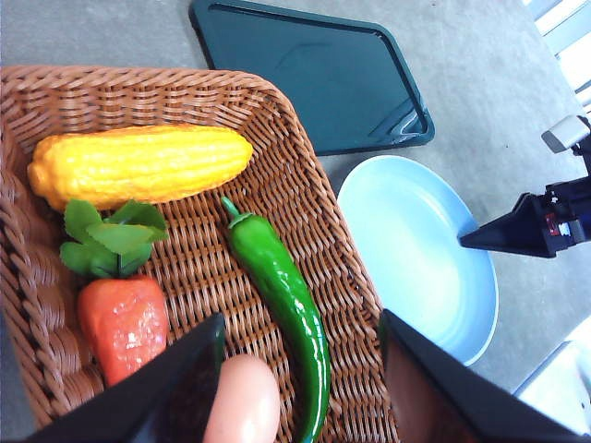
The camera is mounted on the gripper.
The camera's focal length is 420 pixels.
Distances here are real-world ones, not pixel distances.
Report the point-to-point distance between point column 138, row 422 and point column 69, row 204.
I get 0.154 m.
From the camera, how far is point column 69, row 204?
Depth: 0.195 m.
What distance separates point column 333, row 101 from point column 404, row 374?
Roughly 0.369 m in a straight line.
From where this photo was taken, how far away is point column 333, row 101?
Estimated at 0.433 m.
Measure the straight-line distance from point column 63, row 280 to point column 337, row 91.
Looks like 0.323 m.
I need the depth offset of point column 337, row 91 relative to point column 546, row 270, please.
About -0.103 m.
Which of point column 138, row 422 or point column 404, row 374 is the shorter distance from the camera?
Point column 138, row 422 is closer.
